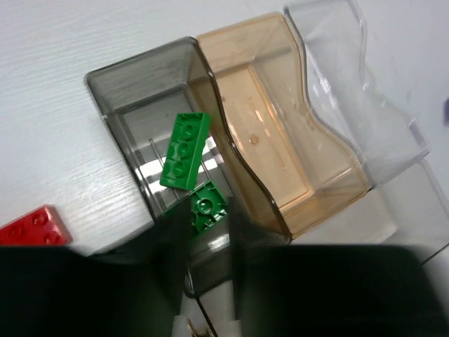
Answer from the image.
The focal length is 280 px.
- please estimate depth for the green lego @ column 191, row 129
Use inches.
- about 9.1 inches
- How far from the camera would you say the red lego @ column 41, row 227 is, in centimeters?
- about 19.6 centimeters
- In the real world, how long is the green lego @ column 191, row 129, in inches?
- about 2.5 inches
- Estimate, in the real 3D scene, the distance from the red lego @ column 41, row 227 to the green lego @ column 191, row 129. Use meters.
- about 0.133 meters
